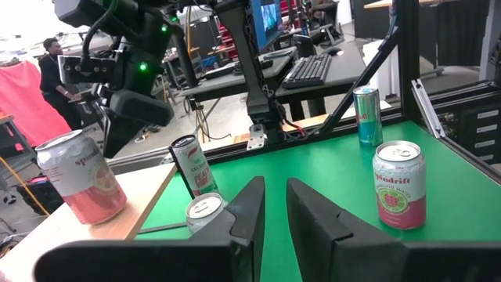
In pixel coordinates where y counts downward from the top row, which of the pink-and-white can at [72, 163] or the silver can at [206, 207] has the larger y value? The silver can
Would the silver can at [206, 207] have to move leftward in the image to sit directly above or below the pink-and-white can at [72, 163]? Yes
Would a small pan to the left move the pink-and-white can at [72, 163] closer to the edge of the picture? No
